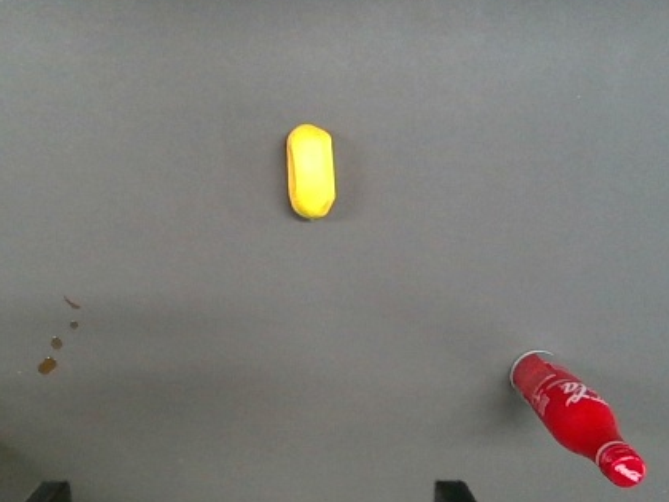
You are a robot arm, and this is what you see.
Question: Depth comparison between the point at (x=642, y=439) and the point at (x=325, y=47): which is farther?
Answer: The point at (x=642, y=439)

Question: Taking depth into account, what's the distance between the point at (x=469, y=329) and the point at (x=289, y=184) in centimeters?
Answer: About 23.2 cm

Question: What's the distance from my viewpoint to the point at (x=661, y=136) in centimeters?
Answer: About 60.0 cm

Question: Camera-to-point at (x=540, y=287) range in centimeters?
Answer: About 61.8 cm

